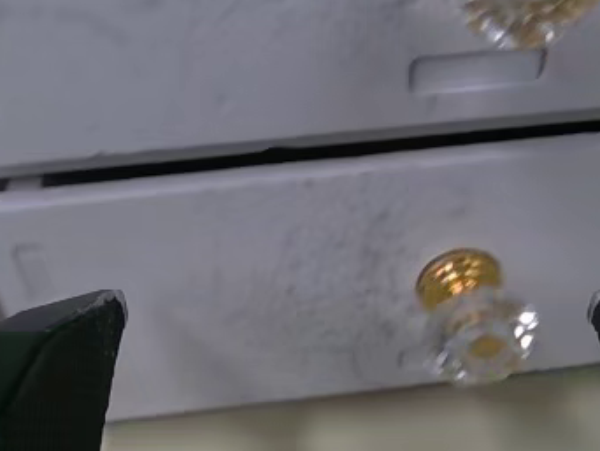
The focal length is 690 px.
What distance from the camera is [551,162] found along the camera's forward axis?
10.8cm

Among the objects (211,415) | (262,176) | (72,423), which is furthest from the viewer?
(211,415)

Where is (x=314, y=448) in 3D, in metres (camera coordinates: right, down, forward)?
(0.003, 0.043, 0.131)

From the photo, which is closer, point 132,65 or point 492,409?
point 132,65

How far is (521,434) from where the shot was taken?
0.128 m

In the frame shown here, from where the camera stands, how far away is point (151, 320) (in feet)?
0.393

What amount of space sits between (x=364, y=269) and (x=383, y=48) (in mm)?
38

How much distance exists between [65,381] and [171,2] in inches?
1.96

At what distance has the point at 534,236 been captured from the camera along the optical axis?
11.5cm

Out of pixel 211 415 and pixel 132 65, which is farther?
pixel 211 415

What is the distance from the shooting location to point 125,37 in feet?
0.306

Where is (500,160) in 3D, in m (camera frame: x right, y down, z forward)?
(0.031, -0.010, 0.107)

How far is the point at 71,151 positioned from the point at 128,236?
0.016 m

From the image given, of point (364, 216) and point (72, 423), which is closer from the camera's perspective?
point (72, 423)

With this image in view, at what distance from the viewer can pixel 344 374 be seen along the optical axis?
0.426ft

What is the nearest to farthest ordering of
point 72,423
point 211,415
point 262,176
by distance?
point 72,423 < point 262,176 < point 211,415

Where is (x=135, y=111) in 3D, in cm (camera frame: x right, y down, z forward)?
(-2.3, -1.6, 9.9)

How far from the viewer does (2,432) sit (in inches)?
2.44

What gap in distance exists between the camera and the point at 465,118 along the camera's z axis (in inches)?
4.05

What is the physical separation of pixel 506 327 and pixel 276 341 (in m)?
0.040

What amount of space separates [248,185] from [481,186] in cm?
3.7

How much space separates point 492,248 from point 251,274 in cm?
4.0

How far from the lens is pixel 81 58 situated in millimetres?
94
